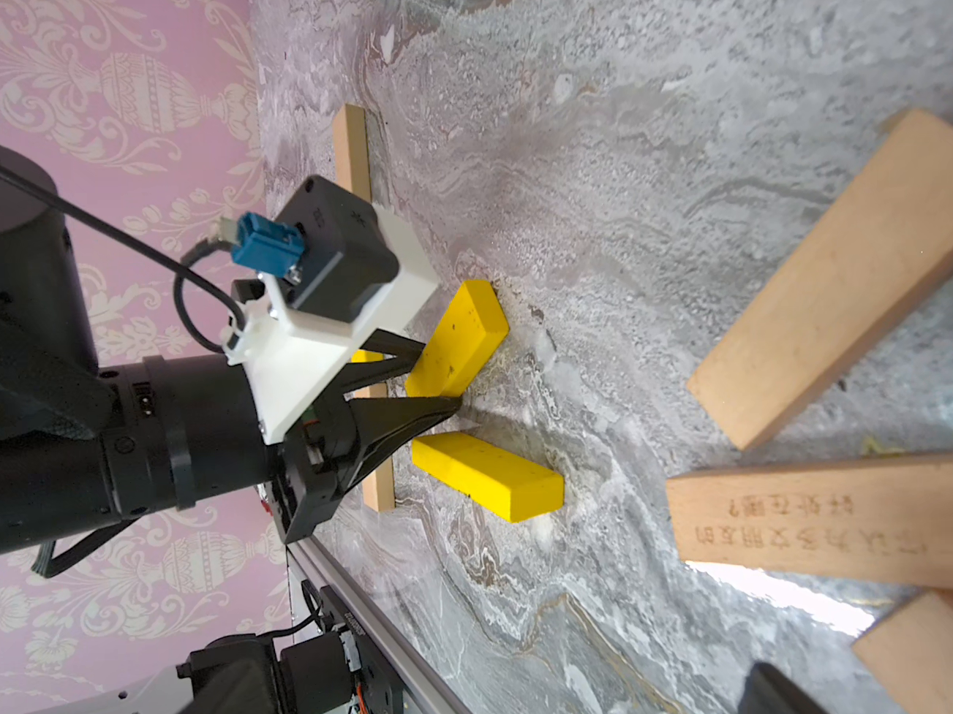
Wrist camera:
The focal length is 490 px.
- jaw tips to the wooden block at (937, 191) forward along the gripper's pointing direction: 4.2 centimeters
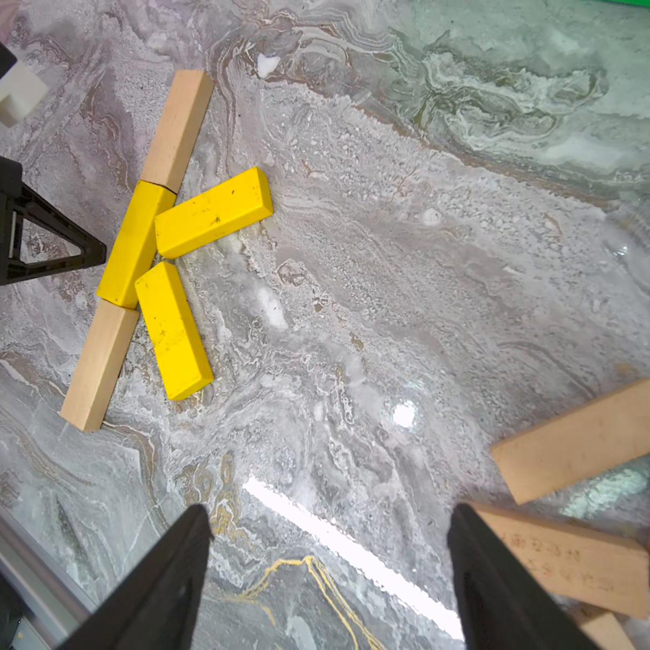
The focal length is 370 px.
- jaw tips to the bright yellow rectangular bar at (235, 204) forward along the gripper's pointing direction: 19.3 centimeters
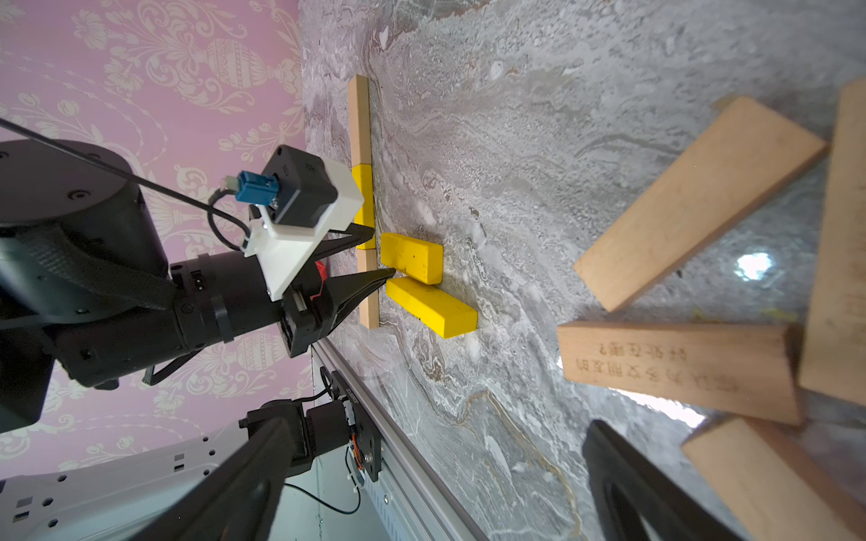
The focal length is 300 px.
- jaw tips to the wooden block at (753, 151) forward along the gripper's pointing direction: 3.1 centimeters
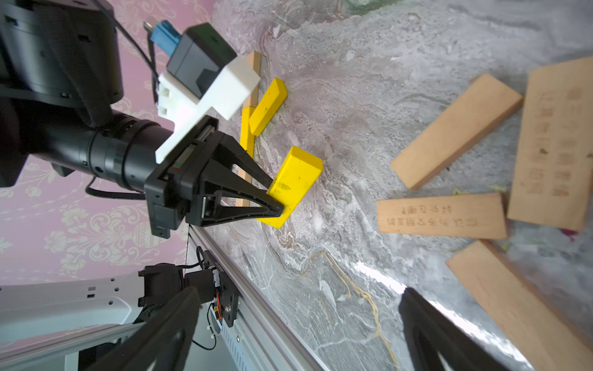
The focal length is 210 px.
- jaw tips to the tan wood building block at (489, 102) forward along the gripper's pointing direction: 6.5 centimeters
